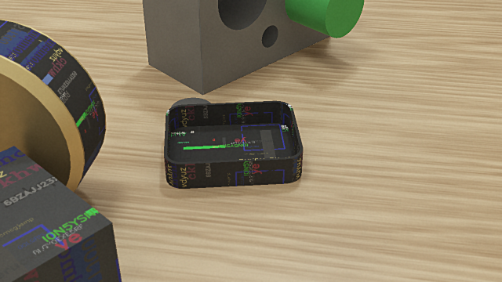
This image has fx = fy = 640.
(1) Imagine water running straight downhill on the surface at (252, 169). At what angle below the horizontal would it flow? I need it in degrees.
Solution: approximately 90°
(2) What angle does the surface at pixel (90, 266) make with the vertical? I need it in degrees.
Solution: approximately 0°
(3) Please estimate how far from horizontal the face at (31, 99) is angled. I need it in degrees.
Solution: approximately 89°
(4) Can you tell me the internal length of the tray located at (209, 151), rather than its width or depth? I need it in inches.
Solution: approximately 2.5 in
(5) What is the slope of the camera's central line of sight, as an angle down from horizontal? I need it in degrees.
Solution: approximately 35°
